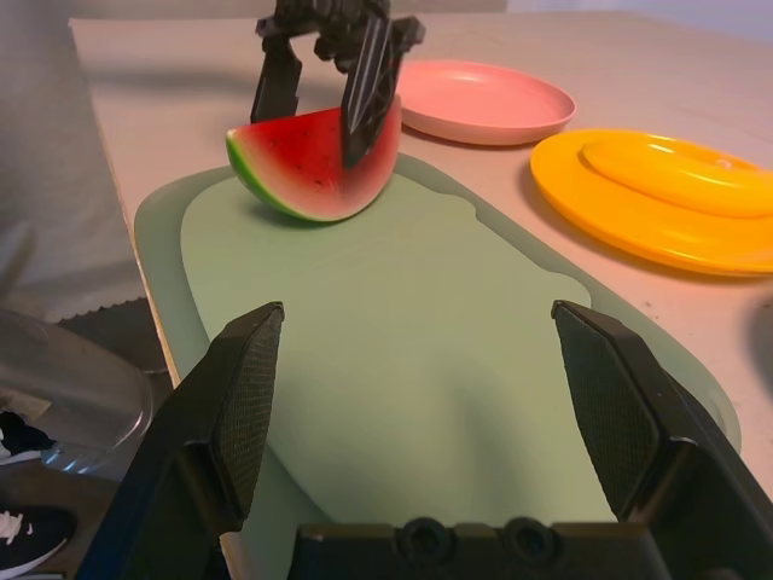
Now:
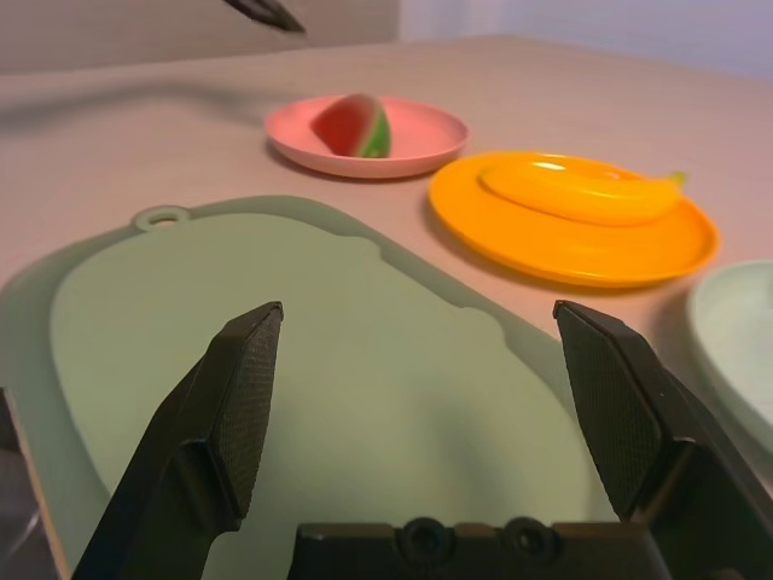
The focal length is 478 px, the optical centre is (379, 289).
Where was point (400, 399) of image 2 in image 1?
[486, 344]
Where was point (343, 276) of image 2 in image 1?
[440, 230]
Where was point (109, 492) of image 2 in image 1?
hidden
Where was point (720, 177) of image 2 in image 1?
out of view
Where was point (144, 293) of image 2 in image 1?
[260, 221]
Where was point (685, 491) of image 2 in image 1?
on the gripper
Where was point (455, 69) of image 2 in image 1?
[566, 44]
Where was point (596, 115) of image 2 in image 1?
[716, 103]
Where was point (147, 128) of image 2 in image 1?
hidden
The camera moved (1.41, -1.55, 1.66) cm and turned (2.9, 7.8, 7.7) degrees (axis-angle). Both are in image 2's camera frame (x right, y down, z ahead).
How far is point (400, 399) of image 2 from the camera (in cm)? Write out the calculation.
Match in image 1: (486, 344)
Lens distortion: small
Without the rotation = (486, 344) rotated by (-2.9, -7.8, -7.7) degrees = (428, 357)
Disparity in y = 357 − 399 = -42 px
Pixels from centre = 357 − 289 = 68 px
Depth = (focal length × move down − pixels from centre × move ahead) / disparity = (478 × (-1.55) − 68 × 1.66) / (-42) = (-740.9 − 112.88) / (-42) = -853.78 / (-42) = 20.3 cm
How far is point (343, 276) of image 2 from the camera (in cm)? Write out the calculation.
Match in image 1: (440, 230)
Lens distortion: small
Without the rotation = (440, 230) rotated by (-2.9, -7.8, -7.7) degrees = (368, 252)
Disparity in x = 368 − 343 = 25 px
Pixels from centre = 368 − 379 = -11 px
Depth = (focal length × move right − pixels from centre × move ahead) / disparity = (478 × 1.41 − (-11) × 1.66) / 25 = (673.98 − (-18.26)) / 25 = 692.24 / 25 = 27.7 cm
